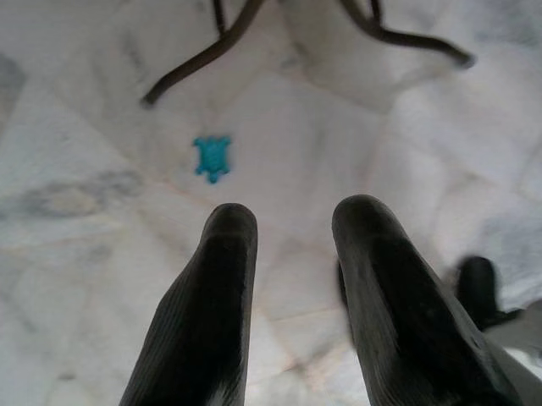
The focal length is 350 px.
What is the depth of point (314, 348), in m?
0.639
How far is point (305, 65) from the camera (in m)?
0.686
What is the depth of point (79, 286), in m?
0.690
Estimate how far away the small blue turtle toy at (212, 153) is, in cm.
65.5
